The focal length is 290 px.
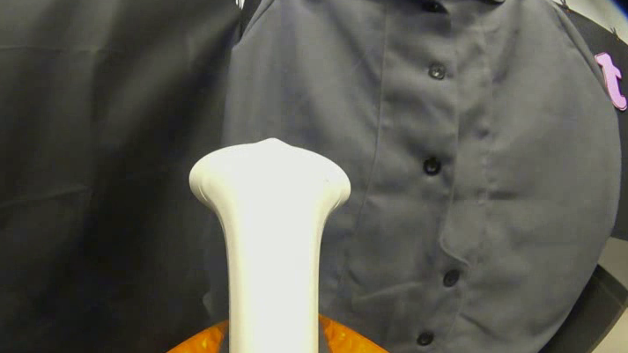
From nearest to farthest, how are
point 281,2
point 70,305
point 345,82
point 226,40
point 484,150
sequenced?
point 484,150, point 345,82, point 281,2, point 70,305, point 226,40

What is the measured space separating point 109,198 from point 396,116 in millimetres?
660

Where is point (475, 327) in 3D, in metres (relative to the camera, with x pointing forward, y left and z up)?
(0.229, -0.179, -0.173)

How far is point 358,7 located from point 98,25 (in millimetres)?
674

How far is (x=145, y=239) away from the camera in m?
0.676

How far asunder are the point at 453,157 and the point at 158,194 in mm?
749

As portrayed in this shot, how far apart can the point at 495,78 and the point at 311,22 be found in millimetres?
207

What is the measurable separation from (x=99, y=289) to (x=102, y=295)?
0.024 metres

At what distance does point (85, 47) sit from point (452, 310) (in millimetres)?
893

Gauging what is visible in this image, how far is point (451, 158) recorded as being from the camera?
0.241 meters

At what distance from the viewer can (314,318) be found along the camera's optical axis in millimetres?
106

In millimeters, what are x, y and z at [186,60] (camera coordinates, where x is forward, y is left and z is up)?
(843, 414, 469)

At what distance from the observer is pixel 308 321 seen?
10.2 centimetres

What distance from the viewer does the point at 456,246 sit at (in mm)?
235

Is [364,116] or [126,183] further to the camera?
[126,183]

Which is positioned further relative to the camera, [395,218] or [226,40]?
[226,40]

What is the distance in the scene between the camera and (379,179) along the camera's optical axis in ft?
0.845

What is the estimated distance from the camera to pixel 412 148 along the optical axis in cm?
25.1

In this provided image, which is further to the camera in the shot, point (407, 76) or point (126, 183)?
point (126, 183)

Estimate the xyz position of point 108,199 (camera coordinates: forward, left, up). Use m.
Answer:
(0.569, 0.492, -0.052)

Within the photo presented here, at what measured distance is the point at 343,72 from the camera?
0.893ft

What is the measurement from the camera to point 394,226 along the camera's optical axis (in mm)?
255

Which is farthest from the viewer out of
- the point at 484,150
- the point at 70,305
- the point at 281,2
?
the point at 70,305
